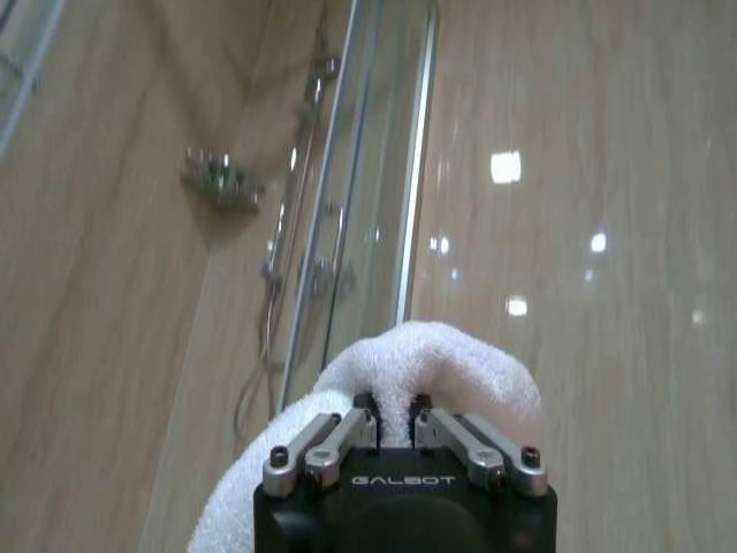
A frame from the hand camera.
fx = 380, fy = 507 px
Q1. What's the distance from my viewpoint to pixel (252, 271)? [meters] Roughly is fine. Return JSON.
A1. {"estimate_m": 1.39}

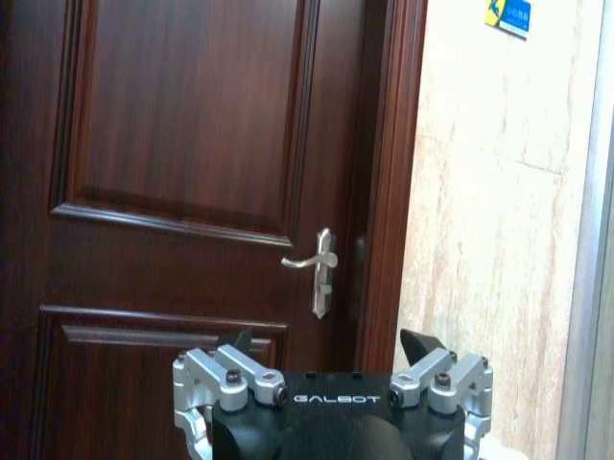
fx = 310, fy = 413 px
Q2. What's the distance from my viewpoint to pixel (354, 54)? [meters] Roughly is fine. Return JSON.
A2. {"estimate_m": 0.70}

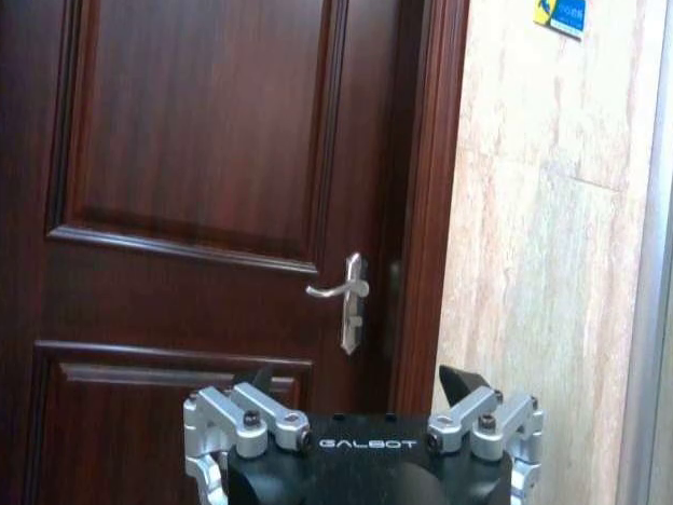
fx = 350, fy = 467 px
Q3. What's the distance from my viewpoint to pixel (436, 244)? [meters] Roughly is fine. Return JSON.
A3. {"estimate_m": 0.61}

